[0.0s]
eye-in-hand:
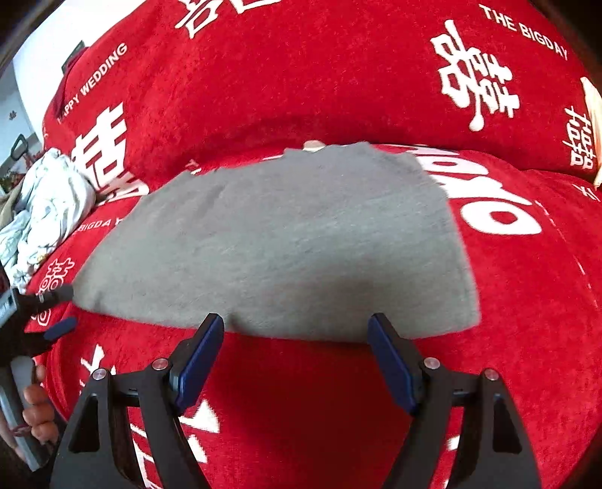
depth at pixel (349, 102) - 27.7 cm
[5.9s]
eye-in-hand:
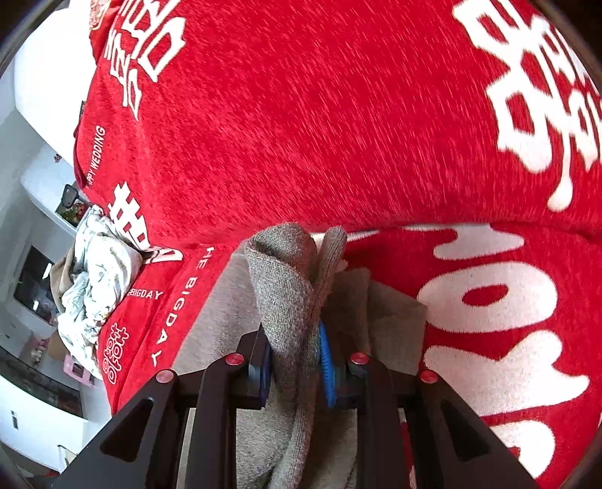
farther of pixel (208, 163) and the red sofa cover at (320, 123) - Pixel (208, 163)
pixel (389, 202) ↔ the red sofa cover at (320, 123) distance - 8.3 cm
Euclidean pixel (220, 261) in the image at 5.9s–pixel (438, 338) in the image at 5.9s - 35.7 cm
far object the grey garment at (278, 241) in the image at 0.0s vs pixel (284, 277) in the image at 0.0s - The grey garment at (278, 241) in the image at 0.0s
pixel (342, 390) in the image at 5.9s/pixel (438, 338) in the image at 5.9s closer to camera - Pixel (342, 390) in the image at 5.9s
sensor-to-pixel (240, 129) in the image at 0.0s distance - 33.9 cm
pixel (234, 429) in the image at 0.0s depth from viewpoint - 10.3 cm
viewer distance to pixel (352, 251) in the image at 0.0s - 16.2 cm
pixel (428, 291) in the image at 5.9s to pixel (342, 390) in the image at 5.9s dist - 14.9 cm
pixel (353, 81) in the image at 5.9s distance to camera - 12.0 cm
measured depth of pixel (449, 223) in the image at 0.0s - 14.6 cm
